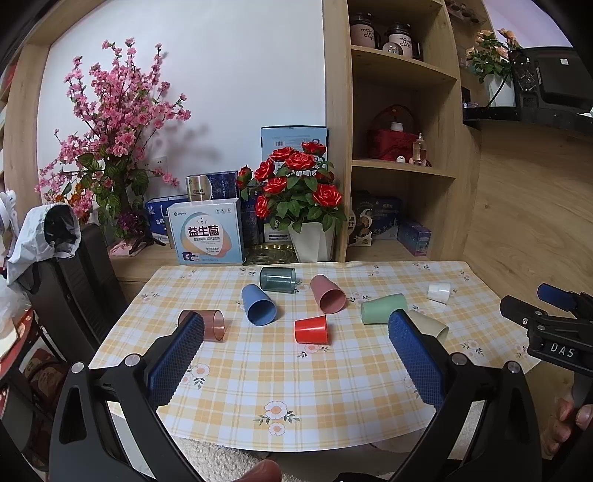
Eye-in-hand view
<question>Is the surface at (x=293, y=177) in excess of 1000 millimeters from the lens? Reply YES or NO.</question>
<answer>NO</answer>
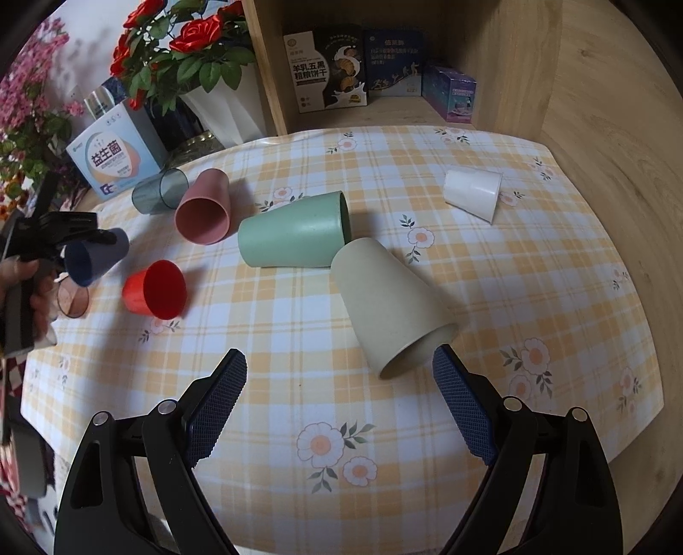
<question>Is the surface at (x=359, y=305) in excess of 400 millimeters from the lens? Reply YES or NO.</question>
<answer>NO</answer>
